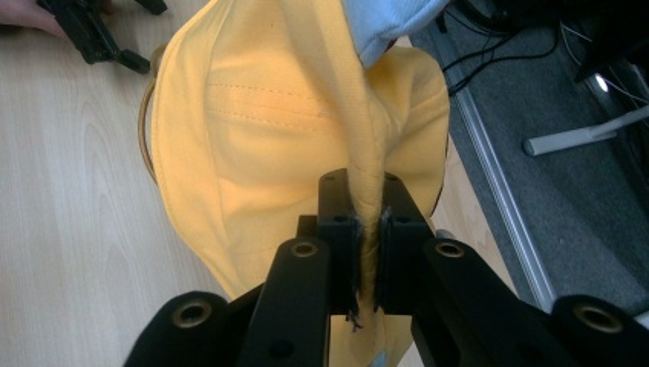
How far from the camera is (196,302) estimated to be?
0.200ft

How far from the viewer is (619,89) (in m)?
1.536

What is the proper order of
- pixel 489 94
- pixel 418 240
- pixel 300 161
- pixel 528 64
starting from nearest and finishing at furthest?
1. pixel 418 240
2. pixel 300 161
3. pixel 489 94
4. pixel 528 64

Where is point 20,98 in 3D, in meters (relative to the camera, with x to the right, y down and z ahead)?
(-0.347, -0.097, 0.378)

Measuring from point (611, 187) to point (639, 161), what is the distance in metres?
0.243

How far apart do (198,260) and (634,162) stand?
191.5 centimetres

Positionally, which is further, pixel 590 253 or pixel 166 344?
pixel 590 253

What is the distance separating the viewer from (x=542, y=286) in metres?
1.204

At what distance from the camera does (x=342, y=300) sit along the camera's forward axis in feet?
0.271

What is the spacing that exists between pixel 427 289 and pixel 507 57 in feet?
5.598

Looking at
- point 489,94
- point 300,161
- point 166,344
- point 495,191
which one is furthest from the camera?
point 489,94

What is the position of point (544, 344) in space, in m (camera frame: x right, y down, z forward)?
(0.032, 0.024, 0.048)

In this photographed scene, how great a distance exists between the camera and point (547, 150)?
1337mm

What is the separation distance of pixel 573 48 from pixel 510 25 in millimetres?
392

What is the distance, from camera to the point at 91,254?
352 millimetres

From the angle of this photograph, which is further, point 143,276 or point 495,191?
point 495,191

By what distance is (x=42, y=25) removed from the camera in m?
0.352

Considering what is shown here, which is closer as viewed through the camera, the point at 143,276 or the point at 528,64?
the point at 143,276

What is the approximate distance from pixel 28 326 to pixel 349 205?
401 millimetres

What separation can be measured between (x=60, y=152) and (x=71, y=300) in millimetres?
164

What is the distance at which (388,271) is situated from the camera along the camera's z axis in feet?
0.265

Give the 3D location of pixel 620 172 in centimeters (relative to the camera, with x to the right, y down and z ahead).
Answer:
(130.9, -4.9, 145.7)

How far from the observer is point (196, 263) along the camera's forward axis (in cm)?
37.5
